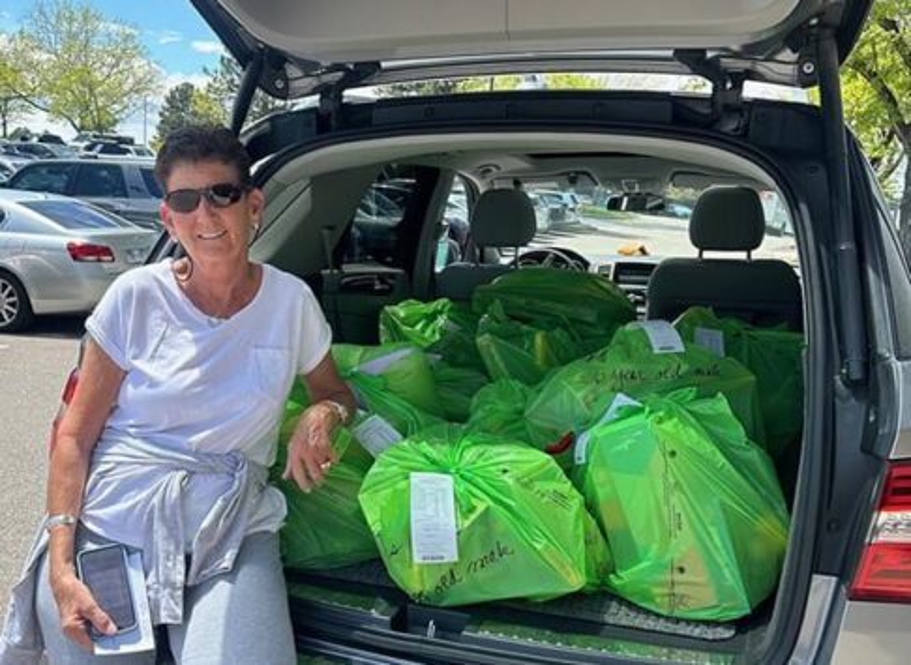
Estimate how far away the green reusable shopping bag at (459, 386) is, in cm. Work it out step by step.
Opposite edges: (459, 366), (459, 422)
Real size ≈ 16.5 cm
Size in the image = 422 - 366 = 56 px
Focal length ≈ 920 px
Depth = focal length × real size / size in the image = 920 × 16.5 / 56 = 271.1 cm
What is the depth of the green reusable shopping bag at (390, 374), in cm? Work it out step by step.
Opposite edges: (332, 346), (437, 392)
Real size ≈ 30.9 cm
Size in the image = √((437 - 332)² + (392 - 346)²) = 115 px
Depth = focal length × real size / size in the image = 920 × 30.9 / 115 = 247.2 cm
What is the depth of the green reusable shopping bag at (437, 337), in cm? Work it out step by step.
Opposite edges: (378, 326), (482, 359)
Real size ≈ 37.9 cm
Size in the image = √((482 - 378)² + (359 - 326)²) = 109 px
Depth = focal length × real size / size in the image = 920 × 37.9 / 109 = 319.9 cm
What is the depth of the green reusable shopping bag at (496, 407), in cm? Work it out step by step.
Opposite edges: (466, 423), (526, 423)
Real size ≈ 15.2 cm
Size in the image = 526 - 466 = 60 px
Depth = focal length × real size / size in the image = 920 × 15.2 / 60 = 233.1 cm
